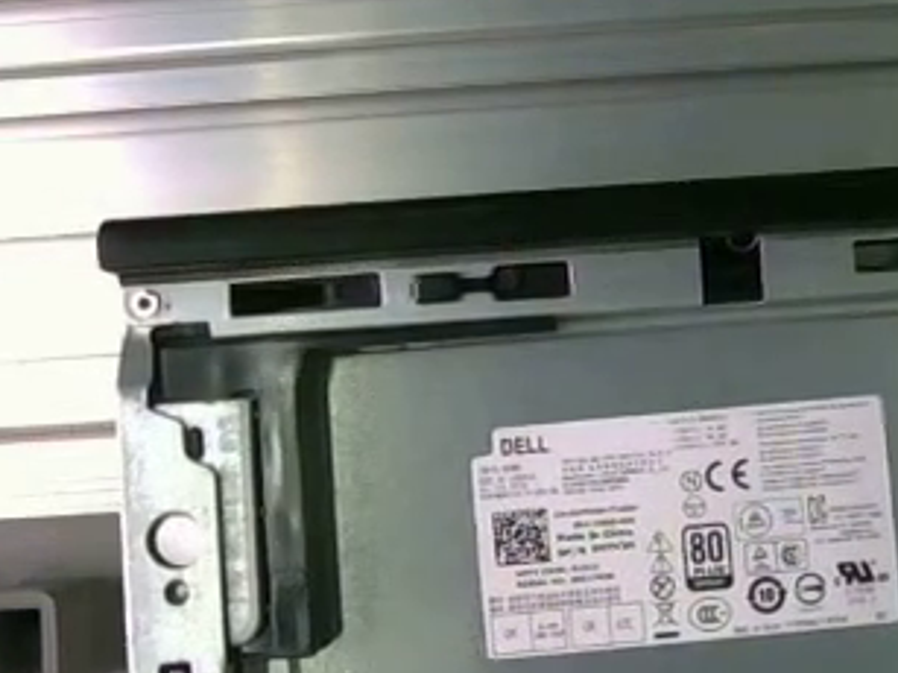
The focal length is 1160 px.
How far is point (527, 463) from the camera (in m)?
0.215
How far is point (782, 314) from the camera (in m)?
0.215
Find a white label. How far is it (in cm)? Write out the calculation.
Pixel: (741, 522)
Opposite edges: (477, 547), (890, 508)
Span in pixels = √((890 - 477)² + (547 - 508)²) = 415 px
Actual span ≈ 7.7 cm
Distance = focal length · actual span / span in pixels = 1160 · 7.7 / 415 = 21.5 cm
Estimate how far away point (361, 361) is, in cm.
21.4
